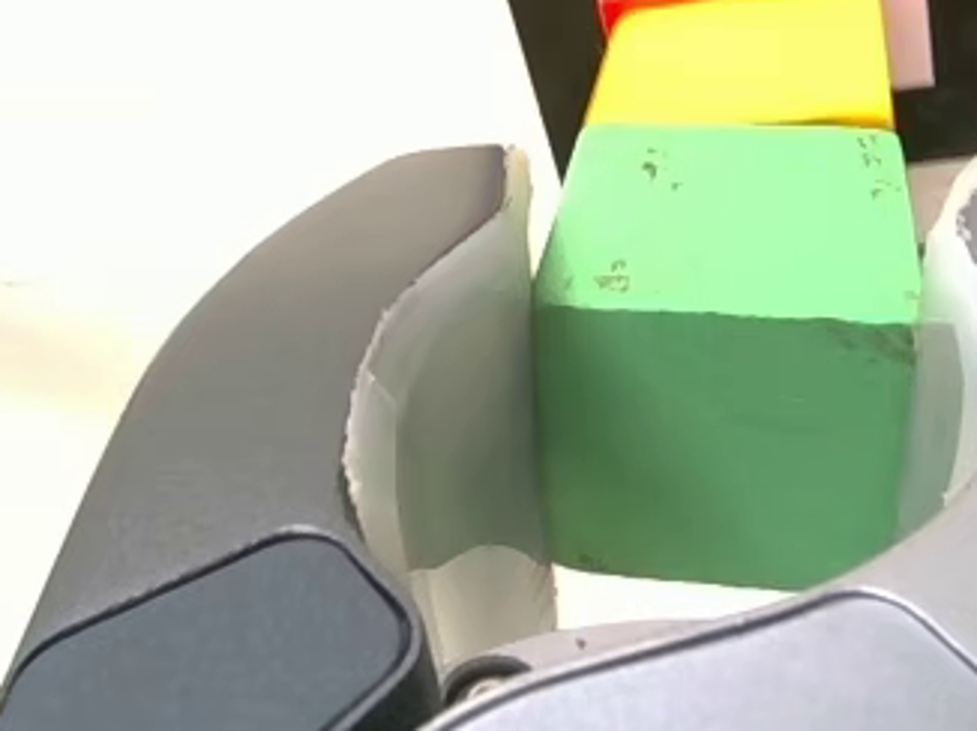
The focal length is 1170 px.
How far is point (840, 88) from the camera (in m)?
0.151
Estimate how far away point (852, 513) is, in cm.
11.3
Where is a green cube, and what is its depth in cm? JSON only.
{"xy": [729, 274], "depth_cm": 11.4}
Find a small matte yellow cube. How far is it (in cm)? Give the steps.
Location: (789, 55)
Endpoints: (606, 53), (885, 53)
Span in pixels = 885 − 606 = 279 px
Physical span ≈ 4.0 cm
Depth = focal length × physical span ÷ span in pixels = 1170 × 4.0 ÷ 279 = 16.8 cm
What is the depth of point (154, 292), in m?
0.302
